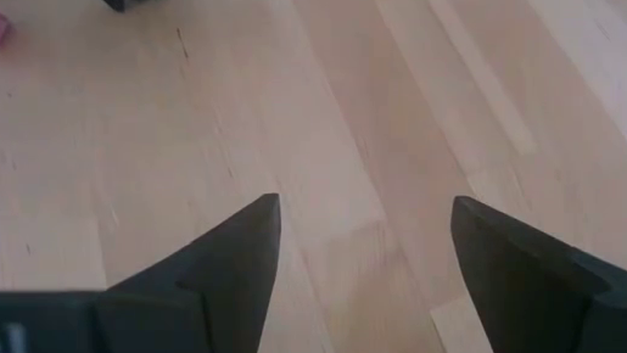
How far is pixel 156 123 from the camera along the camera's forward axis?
0.736 feet

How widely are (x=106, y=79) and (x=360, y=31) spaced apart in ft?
0.507

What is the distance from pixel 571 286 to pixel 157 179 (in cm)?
19.7

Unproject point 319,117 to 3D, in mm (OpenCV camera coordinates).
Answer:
(4, -33, 221)

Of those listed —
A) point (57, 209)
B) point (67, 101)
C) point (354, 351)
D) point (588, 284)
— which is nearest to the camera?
point (588, 284)

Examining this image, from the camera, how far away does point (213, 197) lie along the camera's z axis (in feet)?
0.685

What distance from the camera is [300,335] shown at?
185 millimetres

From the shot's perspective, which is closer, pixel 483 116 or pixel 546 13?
pixel 483 116

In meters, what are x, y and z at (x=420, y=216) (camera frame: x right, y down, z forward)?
(0.055, 0.020, 0.201)

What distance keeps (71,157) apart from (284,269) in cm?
13.2

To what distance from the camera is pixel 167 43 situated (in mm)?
242

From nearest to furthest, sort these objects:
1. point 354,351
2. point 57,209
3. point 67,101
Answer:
point 354,351 → point 57,209 → point 67,101

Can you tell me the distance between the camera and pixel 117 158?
0.717 ft

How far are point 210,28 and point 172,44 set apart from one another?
25 millimetres

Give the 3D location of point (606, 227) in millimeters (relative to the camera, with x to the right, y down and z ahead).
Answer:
(149, 26, 194)

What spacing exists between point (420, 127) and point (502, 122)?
46mm

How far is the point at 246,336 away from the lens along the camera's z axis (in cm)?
8.1

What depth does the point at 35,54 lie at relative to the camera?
243 mm

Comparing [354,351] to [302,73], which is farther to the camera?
[302,73]

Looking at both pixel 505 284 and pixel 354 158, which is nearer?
pixel 505 284

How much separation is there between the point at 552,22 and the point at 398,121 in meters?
0.123

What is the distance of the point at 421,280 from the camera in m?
0.190

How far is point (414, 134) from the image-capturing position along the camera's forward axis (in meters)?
0.216
